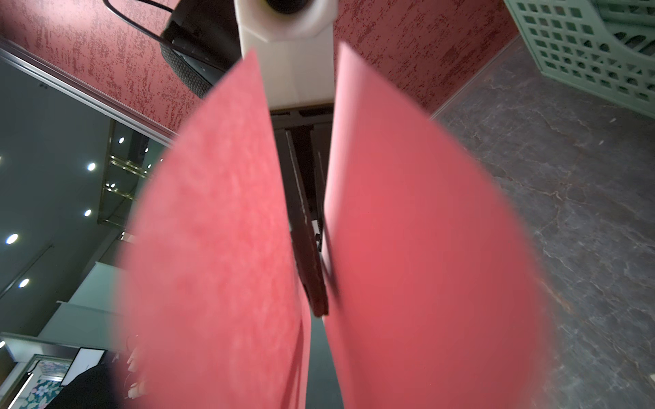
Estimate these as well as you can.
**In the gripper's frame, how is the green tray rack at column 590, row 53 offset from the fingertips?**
30.5 centimetres right; 11.1 centimetres up; 24.6 centimetres forward

